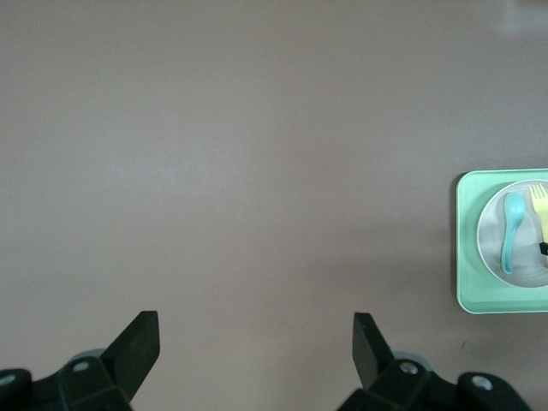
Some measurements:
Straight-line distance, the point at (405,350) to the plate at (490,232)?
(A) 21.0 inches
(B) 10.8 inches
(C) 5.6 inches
B
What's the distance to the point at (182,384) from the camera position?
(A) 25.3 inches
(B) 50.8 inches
A
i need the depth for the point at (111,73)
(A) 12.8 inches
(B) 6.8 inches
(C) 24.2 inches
C
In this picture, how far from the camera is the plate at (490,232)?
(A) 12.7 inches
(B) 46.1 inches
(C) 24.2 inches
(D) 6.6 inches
C
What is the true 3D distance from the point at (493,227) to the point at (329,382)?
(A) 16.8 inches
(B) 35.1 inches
A
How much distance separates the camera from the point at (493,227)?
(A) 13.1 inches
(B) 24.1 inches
B
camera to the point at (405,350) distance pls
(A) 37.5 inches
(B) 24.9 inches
B
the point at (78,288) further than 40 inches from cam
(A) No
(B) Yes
A
